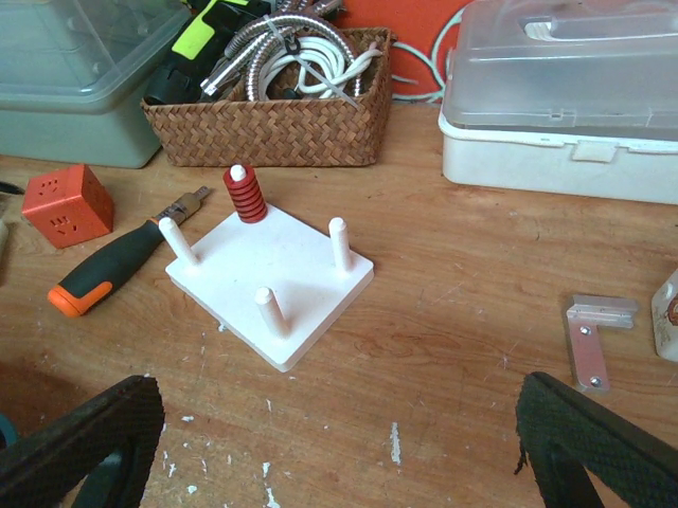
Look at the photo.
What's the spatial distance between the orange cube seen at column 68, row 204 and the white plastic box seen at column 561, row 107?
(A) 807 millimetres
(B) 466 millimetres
(B)
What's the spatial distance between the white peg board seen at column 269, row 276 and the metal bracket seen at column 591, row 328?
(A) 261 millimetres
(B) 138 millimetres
(A)
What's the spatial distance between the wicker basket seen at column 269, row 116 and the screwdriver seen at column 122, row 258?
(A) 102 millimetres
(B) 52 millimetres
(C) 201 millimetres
(C)
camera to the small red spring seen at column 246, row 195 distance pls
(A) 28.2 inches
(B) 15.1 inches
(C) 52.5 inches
(B)
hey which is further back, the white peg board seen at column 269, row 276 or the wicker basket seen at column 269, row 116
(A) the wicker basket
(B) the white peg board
(A)
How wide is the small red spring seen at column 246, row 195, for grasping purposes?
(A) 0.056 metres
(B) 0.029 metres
(B)
